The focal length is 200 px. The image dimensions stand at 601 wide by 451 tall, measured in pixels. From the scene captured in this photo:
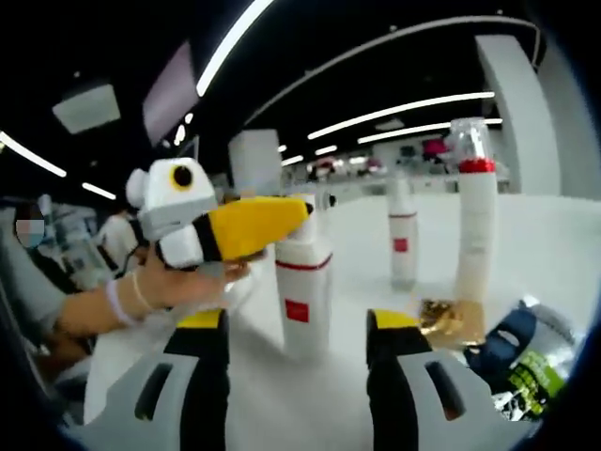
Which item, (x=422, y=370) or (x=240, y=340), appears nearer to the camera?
(x=422, y=370)

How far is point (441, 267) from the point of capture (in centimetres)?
20.5

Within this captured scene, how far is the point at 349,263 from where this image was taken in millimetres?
292

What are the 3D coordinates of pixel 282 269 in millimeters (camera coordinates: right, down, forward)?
(-10, 25, 112)

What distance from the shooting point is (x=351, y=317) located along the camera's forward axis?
0.554 ft

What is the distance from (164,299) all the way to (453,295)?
29.6 cm

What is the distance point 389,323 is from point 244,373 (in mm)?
113

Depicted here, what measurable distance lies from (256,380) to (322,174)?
470.7 centimetres

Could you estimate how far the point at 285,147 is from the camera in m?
4.98

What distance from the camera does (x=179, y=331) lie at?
76 mm

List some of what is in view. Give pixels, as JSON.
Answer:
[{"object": "red-banded bottle", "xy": [474, 235]}]

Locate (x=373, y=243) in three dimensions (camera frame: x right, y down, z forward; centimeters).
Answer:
(13.7, 3.5, 35.1)

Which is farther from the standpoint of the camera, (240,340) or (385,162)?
(385,162)

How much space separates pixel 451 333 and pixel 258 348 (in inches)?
6.34

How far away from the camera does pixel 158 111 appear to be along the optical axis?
71.4cm

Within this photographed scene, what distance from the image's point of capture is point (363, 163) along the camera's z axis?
14.974ft

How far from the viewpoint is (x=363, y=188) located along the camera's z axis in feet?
8.44

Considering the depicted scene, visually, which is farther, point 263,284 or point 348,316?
point 263,284
